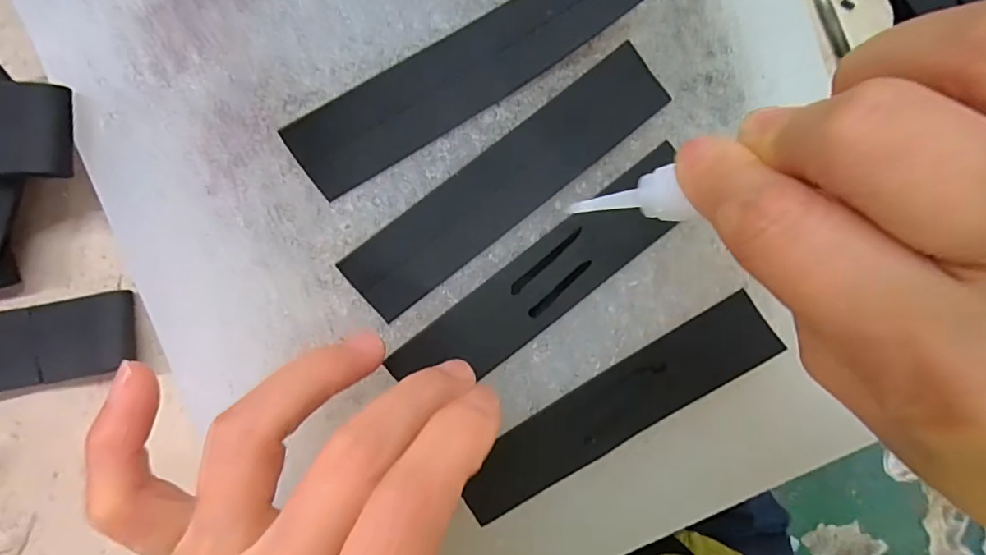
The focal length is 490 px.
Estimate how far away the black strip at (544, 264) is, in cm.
17.3
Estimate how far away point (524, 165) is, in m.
0.168
